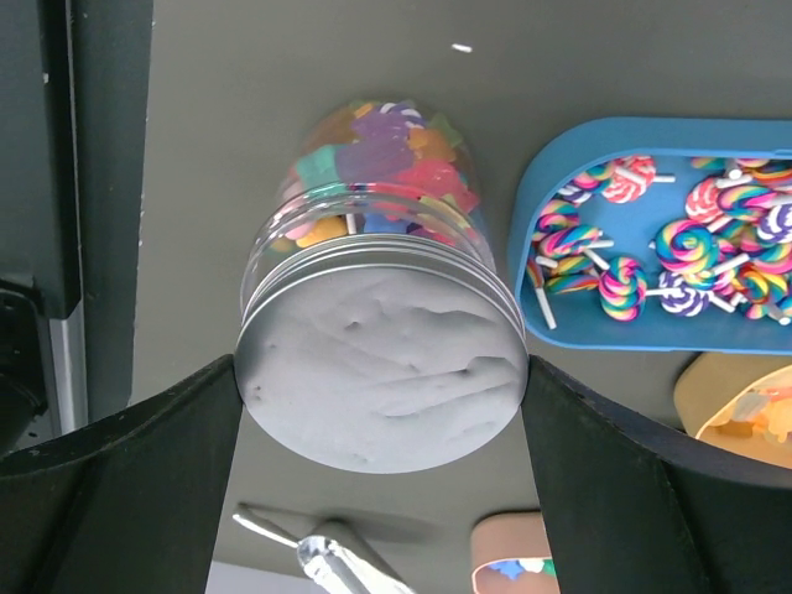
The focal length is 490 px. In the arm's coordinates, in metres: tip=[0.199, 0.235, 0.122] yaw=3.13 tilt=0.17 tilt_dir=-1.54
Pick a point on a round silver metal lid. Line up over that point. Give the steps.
Round silver metal lid: pixel (384, 358)
Where the gripper would land: (383, 366)
Offset right in the picture ≈ 0.001 m
Offset up in the picture ≈ 0.015 m
Picture right, in the arm's axes = (cos(yaw), sin(yaw)) = (cos(3.13), sin(3.13)) = (-1.000, 0.012)
Picture up, in the arm's axes = (-sin(yaw), cos(yaw)) = (-0.012, -1.000)
Move = offset right × picture right + offset up × picture up = 0.001 × (-1.000, 0.012) + 0.015 × (-0.012, -1.000) = (-0.001, -0.015) m
Target = tip + move = (0.199, 0.235) + (-0.001, -0.015) = (0.198, 0.220) m
Distance to move = √((-0.001)² + (-0.015)²) = 0.015 m
Lined up already (within 0.02 m)? 0.015 < 0.02, so yes
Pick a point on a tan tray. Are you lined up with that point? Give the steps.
Tan tray: pixel (710, 389)
Where the gripper would land: (383, 366)
Offset right in the picture ≈ 0.184 m
Offset up in the picture ≈ -0.101 m
Picture right, in the arm's axes = (cos(yaw), sin(yaw)) = (cos(3.13), sin(3.13)) = (-1.000, 0.012)
Picture up, in the arm's axes = (-sin(yaw), cos(yaw)) = (-0.012, -1.000)
Move = offset right × picture right + offset up × picture up = 0.184 × (-1.000, 0.012) + (-0.101) × (-0.012, -1.000) = (-0.183, 0.103) m
Target = tip + move = (0.199, 0.235) + (-0.183, 0.103) = (0.016, 0.338) m
Distance to move = √((-0.183)² + 0.103²) = 0.210 m
Lined up (within 0.02 m)? 0.210 ≥ 0.02, so no
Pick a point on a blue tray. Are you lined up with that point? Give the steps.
Blue tray: pixel (672, 141)
Where the gripper would land: (383, 366)
Offset right in the picture ≈ 0.104 m
Offset up in the picture ≈ 0.044 m
Picture right, in the arm's axes = (cos(yaw), sin(yaw)) = (cos(3.13), sin(3.13)) = (-1.000, 0.012)
Picture up, in the arm's axes = (-sin(yaw), cos(yaw)) = (-0.012, -1.000)
Move = offset right × picture right + offset up × picture up = 0.104 × (-1.000, 0.012) + 0.044 × (-0.012, -1.000) = (-0.105, -0.043) m
Target = tip + move = (0.199, 0.235) + (-0.105, -0.043) = (0.094, 0.192) m
Distance to move = √((-0.105)² + (-0.043)²) = 0.113 m
Lined up (within 0.02 m)? 0.113 ≥ 0.02, so no
